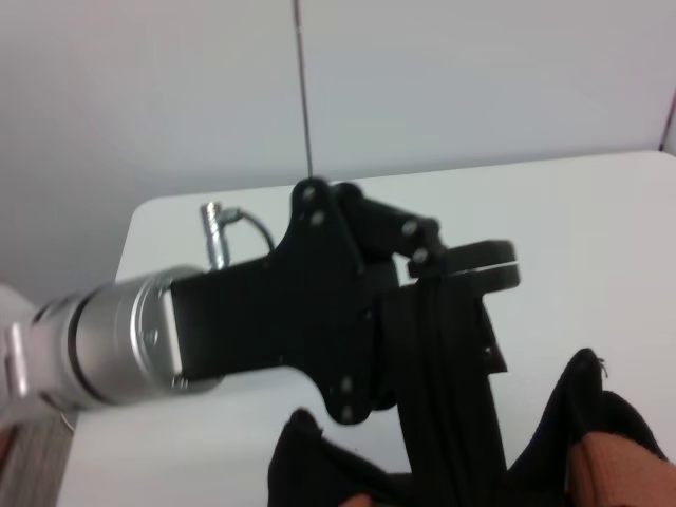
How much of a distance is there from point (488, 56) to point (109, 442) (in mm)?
470

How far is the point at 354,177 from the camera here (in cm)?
68.4

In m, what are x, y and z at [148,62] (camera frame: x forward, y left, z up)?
(0.593, 0.181, 0.177)

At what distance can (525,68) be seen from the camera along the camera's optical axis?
62.9 centimetres

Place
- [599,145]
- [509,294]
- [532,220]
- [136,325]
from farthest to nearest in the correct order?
[599,145], [532,220], [509,294], [136,325]

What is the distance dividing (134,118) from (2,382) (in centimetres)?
43.2

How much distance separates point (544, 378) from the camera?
1.480 ft

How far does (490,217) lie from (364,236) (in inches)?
16.66

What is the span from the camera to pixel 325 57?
60.3cm

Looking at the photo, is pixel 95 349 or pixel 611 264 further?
pixel 611 264

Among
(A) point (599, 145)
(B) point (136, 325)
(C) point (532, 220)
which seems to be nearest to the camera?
(B) point (136, 325)

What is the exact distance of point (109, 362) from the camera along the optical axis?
241 mm

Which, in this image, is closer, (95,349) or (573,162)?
(95,349)

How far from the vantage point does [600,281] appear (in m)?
0.529

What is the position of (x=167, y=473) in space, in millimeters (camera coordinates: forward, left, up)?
(404, 111, -137)

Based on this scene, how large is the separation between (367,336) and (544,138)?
54.0cm

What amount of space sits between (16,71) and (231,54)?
0.199 metres

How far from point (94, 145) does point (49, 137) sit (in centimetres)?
4.3

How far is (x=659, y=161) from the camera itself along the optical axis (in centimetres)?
67.4

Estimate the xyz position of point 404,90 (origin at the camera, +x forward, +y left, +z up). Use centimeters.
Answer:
(63.0, -5.8, 16.2)

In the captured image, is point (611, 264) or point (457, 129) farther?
point (457, 129)

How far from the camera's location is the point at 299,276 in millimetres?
214

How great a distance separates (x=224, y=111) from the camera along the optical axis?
2.056 ft
